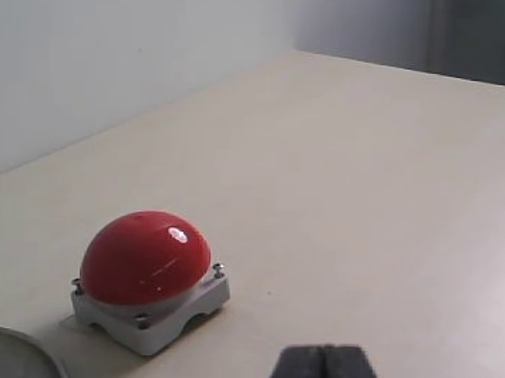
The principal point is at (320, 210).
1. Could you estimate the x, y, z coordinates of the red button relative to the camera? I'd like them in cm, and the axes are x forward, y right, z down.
48.1, -11.9, 3.2
